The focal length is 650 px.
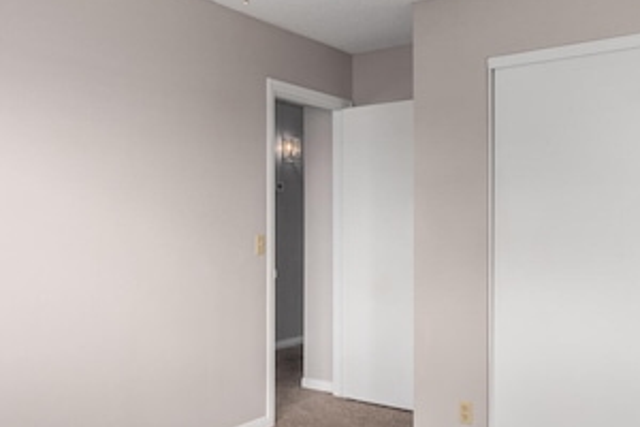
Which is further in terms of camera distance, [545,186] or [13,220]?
[545,186]

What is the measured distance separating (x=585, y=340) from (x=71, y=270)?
2461mm

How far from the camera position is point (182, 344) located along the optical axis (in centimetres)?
344

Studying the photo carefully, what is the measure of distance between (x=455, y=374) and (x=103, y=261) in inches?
76.8

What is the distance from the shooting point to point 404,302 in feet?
14.6

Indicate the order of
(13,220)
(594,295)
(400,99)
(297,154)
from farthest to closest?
(297,154) → (400,99) → (594,295) → (13,220)

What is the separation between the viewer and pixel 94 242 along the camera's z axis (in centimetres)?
300

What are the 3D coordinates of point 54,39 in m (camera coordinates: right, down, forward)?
(-1.18, -0.77, 2.84)

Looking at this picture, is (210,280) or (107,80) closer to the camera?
(107,80)

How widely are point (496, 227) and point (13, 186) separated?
92.6 inches

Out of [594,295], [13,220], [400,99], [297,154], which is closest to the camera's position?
[13,220]

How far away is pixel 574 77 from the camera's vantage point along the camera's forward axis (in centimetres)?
324

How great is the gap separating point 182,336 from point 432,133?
5.79ft

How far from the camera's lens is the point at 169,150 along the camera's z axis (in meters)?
3.37

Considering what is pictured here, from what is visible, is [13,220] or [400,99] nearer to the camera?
[13,220]

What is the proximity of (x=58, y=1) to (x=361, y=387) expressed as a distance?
312 centimetres

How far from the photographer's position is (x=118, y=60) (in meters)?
3.13

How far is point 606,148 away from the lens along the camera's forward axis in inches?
124

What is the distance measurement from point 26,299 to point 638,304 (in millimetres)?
2750

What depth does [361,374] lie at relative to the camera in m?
4.58

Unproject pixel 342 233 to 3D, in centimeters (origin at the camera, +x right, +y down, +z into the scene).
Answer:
(15, 15, 470)

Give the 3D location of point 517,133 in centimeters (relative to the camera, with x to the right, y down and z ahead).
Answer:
(101, -41, 341)

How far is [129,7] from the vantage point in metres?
3.18
